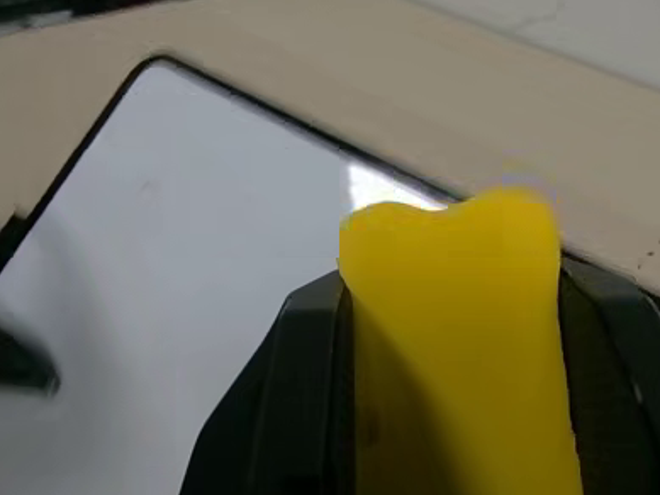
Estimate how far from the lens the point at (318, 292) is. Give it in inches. About 3.6 in
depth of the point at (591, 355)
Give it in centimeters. About 7.9 cm
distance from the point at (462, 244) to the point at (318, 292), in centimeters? About 2.1 cm
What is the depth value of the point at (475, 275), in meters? About 0.090 m
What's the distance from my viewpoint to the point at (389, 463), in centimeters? About 8.7 cm
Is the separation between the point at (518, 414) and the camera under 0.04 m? No
